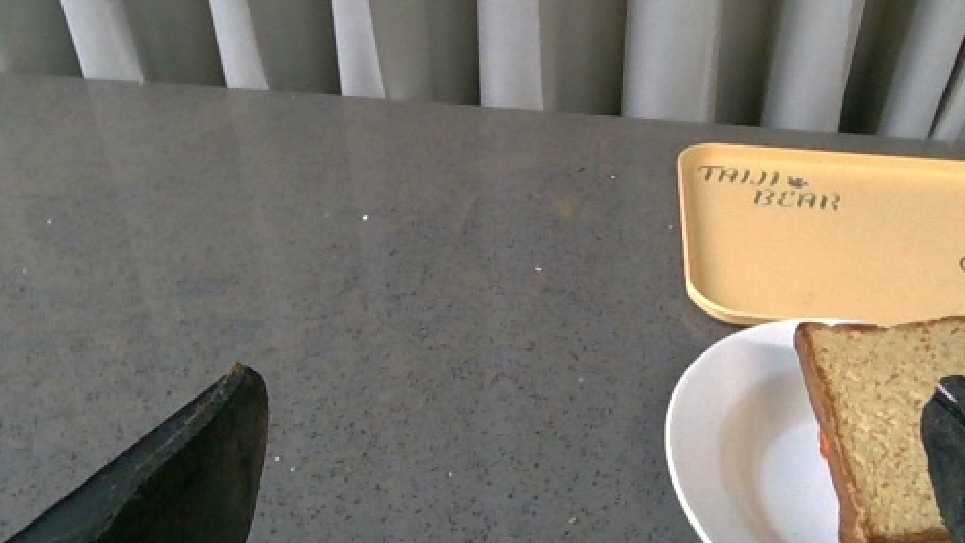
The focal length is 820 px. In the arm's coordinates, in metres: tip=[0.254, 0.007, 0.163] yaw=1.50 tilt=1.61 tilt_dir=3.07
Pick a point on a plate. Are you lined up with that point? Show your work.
Plate: at (742, 462)
Where the gripper would land if it went straight down: below the picture
Offset right in the picture ≈ 0.105 m
Offset up in the picture ≈ 0.211 m
Picture right, in the arm's axes = (cos(yaw), sin(yaw)) = (cos(1.50), sin(1.50)) = (0.071, 0.997)
Picture up, in the arm's axes = (-sin(yaw), cos(yaw)) = (-0.997, 0.071)
Move = offset right · picture right + offset up · picture up = 0.105 · (0.071, 0.997) + 0.211 · (-0.997, 0.071) = (-0.203, 0.120) m
New position = tip + move = (0.254, 0.007) + (-0.203, 0.120) = (0.051, 0.127) m
Distance to move = √((-0.203)² + 0.120²) = 0.236 m
Lined up (within 0.02 m)? 0.236 ≥ 0.02, so no
